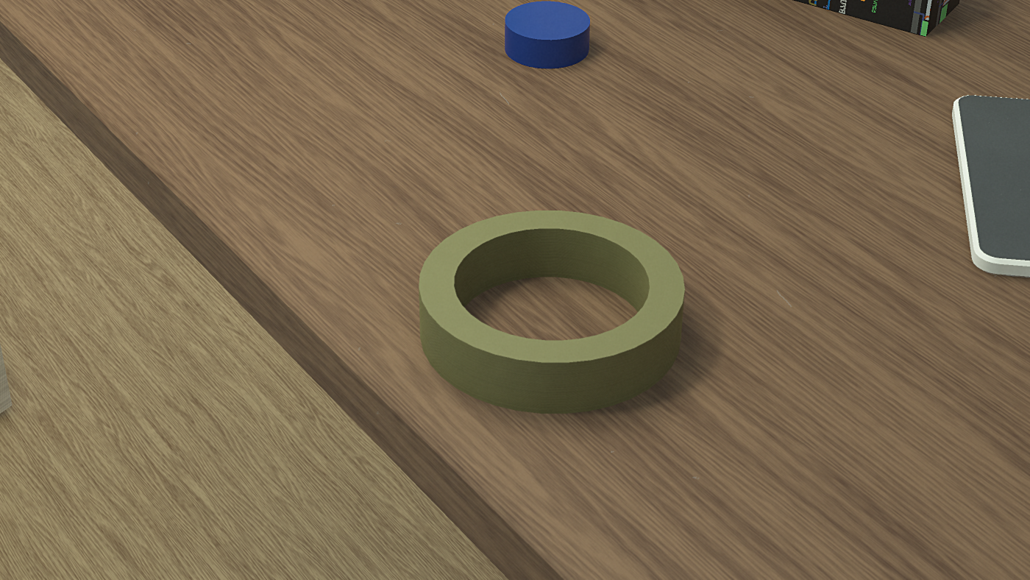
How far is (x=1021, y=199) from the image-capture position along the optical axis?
0.785m

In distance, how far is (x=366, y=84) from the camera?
0.881 m

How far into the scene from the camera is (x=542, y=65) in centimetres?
89.4

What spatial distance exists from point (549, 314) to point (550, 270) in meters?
0.027

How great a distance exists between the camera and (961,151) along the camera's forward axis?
32.28 inches

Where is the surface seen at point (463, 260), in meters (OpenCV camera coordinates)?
(-0.021, -0.011, 0.716)

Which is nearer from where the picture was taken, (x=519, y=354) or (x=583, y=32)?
(x=519, y=354)

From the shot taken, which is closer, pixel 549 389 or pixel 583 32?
pixel 549 389

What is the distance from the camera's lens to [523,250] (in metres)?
0.738

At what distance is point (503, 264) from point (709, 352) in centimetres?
9.3

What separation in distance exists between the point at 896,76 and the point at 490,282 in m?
0.272

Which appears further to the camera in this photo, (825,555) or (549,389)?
(549,389)

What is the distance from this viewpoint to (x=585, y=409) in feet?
2.215

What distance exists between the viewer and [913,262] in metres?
0.760

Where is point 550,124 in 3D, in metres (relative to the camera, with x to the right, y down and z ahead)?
(0.017, -0.078, 0.850)

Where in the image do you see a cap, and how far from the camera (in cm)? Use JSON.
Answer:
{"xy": [547, 34], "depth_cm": 89.0}

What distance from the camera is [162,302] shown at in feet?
7.624

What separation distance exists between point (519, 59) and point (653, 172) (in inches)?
4.66
